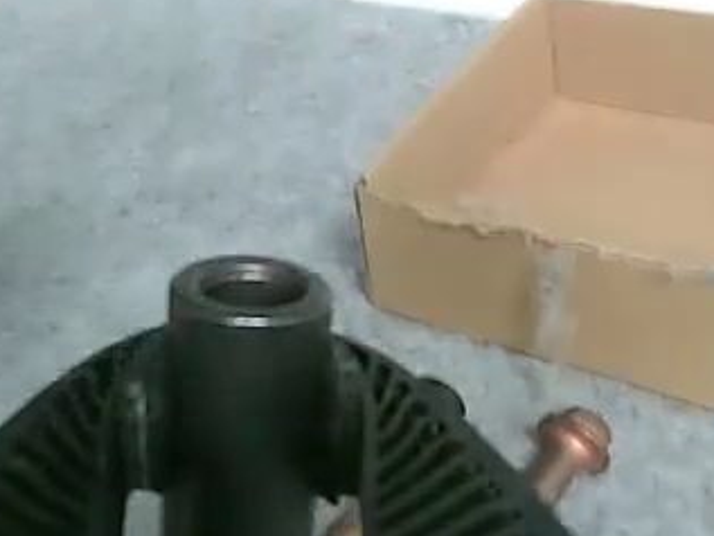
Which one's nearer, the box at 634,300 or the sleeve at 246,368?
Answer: the sleeve
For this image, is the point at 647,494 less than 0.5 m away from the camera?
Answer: yes
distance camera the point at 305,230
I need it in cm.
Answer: around 38.5 cm
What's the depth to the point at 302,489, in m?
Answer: around 0.119 m
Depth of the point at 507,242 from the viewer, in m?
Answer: around 0.295 m
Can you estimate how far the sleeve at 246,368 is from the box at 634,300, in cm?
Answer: around 19.6 cm
